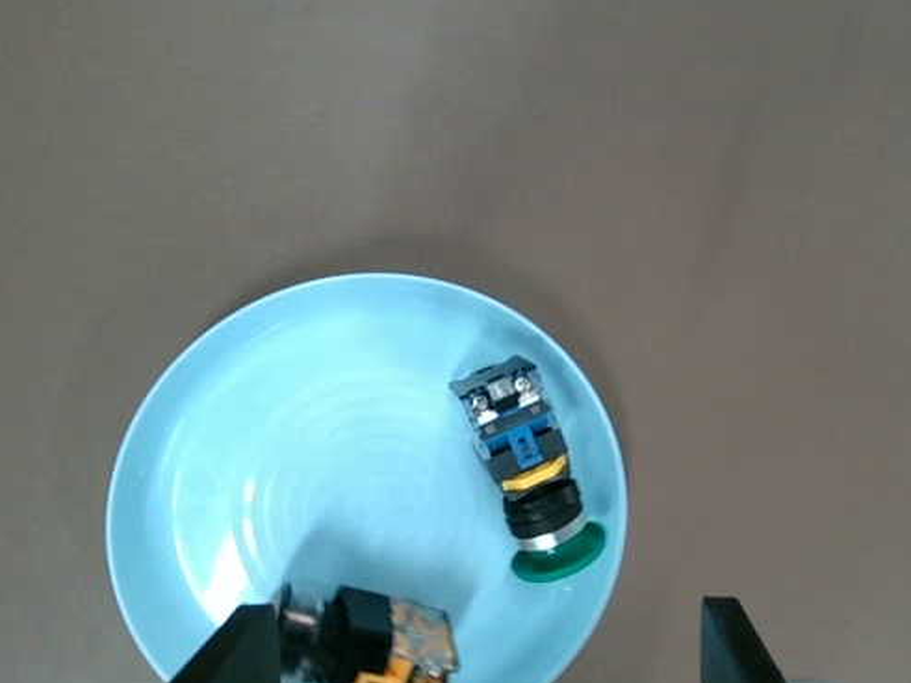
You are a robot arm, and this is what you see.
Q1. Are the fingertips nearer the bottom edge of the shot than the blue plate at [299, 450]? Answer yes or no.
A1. Yes

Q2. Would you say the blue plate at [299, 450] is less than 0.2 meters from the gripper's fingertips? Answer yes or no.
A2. Yes

